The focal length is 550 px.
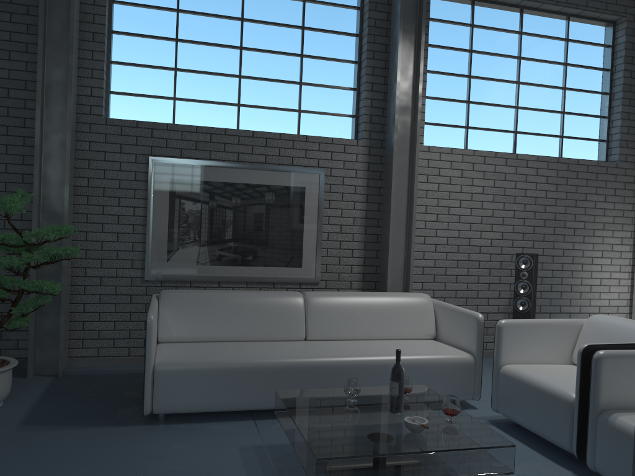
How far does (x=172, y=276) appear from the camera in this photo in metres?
4.56

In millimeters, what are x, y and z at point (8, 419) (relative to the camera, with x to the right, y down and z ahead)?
(-1813, 1067, 3225)

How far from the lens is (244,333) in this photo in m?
3.91

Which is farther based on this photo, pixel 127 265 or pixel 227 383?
pixel 127 265

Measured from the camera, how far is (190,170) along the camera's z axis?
4.57m

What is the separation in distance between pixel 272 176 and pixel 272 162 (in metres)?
0.12

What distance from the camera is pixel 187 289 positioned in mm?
4608

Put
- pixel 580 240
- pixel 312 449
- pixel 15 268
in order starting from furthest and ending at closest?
pixel 580 240
pixel 15 268
pixel 312 449

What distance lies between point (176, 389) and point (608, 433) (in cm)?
231

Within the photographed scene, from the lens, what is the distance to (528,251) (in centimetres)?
544

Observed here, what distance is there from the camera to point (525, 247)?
17.8 feet

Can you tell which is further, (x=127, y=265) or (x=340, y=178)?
(x=340, y=178)

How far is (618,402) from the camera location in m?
2.72

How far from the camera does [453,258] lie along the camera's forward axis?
5.23m

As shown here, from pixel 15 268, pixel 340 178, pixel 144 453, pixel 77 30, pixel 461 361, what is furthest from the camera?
pixel 340 178

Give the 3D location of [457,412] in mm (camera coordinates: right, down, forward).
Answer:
(669, 832, 2621)

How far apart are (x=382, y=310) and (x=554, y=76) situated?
3294mm

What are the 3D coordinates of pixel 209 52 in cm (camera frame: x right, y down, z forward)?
(-94, -161, 478)

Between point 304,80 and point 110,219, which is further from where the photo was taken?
point 304,80

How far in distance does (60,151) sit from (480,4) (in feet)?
13.5

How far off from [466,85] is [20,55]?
394 cm

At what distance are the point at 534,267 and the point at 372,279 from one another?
145 centimetres

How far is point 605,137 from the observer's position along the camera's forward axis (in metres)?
5.82
